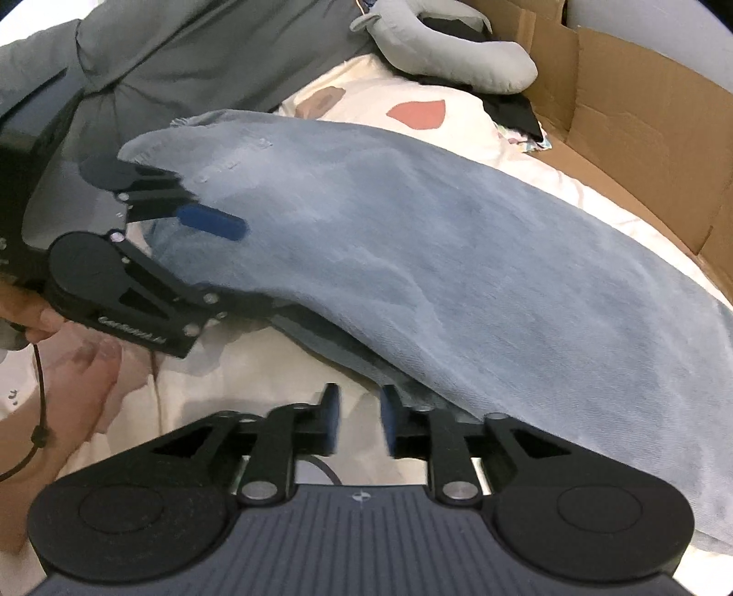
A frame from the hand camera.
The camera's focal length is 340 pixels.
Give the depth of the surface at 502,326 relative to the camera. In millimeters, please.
About 198 mm.
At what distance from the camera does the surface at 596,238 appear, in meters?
About 0.252 m.
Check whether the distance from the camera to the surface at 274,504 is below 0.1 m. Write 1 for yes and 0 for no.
1
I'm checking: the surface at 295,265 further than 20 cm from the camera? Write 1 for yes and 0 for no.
1
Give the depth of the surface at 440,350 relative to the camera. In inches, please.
About 7.5 in.
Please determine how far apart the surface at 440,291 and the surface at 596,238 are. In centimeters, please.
About 17.3 cm.
